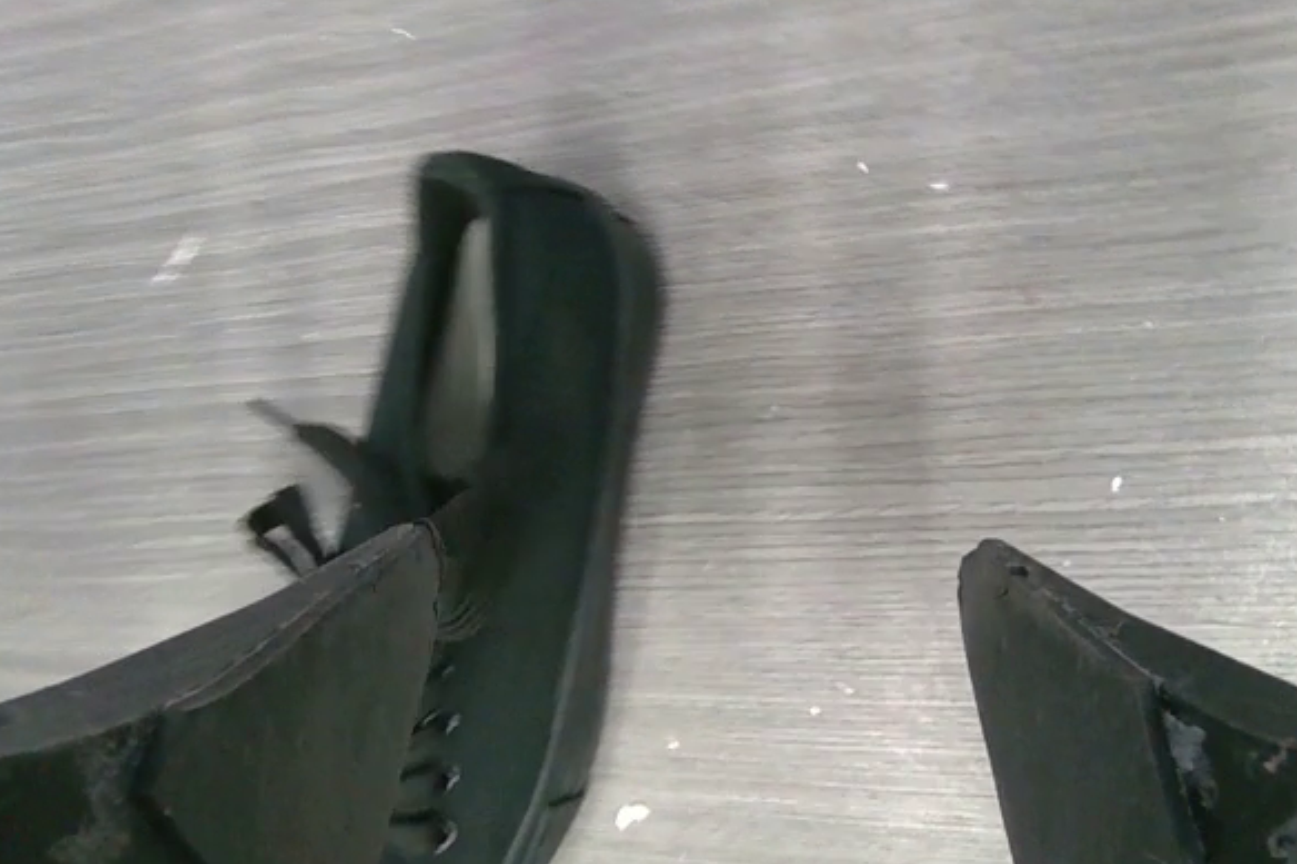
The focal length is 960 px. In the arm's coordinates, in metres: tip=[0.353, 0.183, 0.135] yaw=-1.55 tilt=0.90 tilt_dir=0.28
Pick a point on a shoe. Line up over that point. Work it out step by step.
Shoe: pixel (496, 465)
Spot straight below the gripper: (835, 496)
Offset right in the picture ~ -0.080 m
Offset up in the picture ~ 0.010 m
Picture right, in the arm's axes = (cos(yaw), sin(yaw)) = (cos(-1.55), sin(-1.55)) = (0.021, -1.000)
Picture up, in the arm's axes = (-sin(yaw), cos(yaw)) = (1.000, 0.021)
Move = offset right * picture right + offset up * picture up = -0.080 * (0.021, -1.000) + 0.010 * (1.000, 0.021) = (0.008, 0.080) m
Goal = tip + move = (0.353, 0.183) + (0.008, 0.080) = (0.361, 0.263) m
Length of the move = sqrt(0.008**2 + 0.080**2) = 0.080 m
Lined up already (within 0.02 m)? 0.080 >= 0.02, so no
